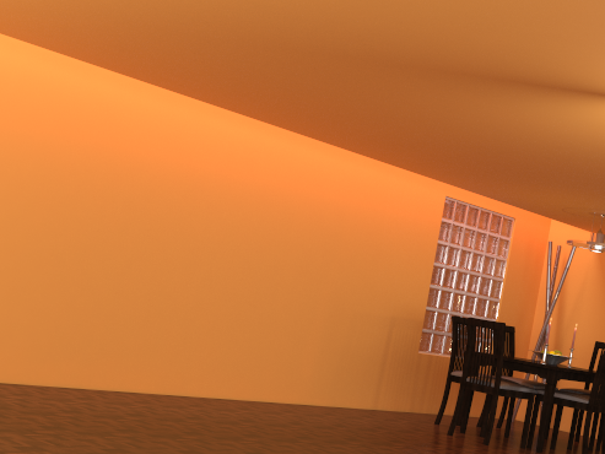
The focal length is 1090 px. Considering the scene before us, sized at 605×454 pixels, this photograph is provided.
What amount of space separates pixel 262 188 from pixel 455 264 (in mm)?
2405

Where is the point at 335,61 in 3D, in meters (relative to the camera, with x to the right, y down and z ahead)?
(0.13, -0.68, 4.59)

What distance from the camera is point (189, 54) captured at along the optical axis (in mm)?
4879

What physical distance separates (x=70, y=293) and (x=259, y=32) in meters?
2.35

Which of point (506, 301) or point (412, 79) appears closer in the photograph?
point (412, 79)

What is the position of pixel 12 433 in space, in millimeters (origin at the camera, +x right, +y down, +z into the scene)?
(-1143, 817, 4180)

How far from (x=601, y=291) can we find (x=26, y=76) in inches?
225

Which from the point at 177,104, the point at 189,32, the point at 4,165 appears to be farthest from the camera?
the point at 177,104

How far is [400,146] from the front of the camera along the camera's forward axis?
6572mm

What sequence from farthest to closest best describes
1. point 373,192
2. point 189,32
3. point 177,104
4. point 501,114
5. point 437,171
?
1. point 373,192
2. point 437,171
3. point 177,104
4. point 501,114
5. point 189,32

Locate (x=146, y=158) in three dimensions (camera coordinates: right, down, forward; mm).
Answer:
(-913, -401, 6352)

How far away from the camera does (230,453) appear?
187 inches

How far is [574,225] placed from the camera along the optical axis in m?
9.29

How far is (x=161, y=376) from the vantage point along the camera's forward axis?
658cm

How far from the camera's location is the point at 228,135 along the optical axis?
6848mm

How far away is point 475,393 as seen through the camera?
931 centimetres

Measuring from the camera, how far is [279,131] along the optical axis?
7.19 metres

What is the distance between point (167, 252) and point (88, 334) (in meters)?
0.74

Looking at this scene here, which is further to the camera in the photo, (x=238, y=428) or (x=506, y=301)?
(x=506, y=301)

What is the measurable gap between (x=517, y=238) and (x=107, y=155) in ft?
14.9

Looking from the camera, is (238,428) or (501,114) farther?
(238,428)

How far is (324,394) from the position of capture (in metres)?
7.79

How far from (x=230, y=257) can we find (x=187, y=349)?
660 millimetres
